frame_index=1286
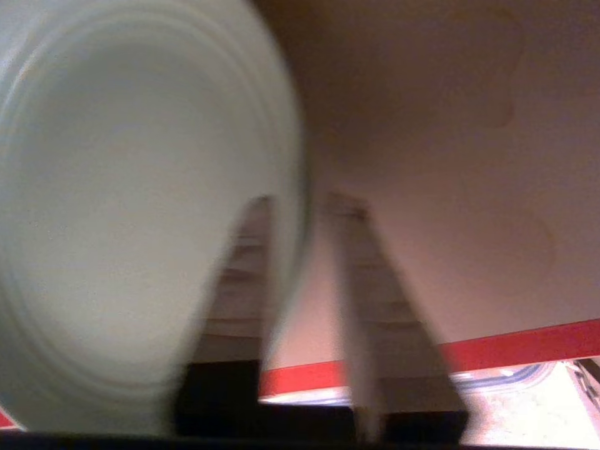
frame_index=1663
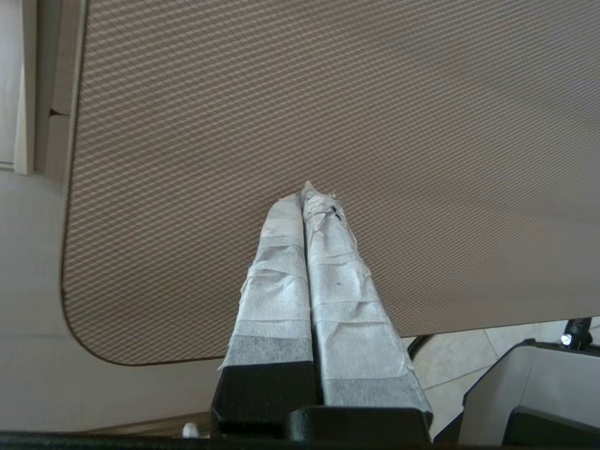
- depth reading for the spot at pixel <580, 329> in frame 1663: 0.607 m
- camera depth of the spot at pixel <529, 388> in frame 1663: 0.608 m
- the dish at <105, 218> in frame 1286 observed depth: 0.180 m
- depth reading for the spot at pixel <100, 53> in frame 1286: 0.174 m
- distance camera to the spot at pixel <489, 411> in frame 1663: 0.657 m
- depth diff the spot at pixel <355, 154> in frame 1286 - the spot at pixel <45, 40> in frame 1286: -0.035 m
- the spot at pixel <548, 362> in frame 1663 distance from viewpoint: 0.588 m
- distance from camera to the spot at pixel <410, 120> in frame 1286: 0.137 m
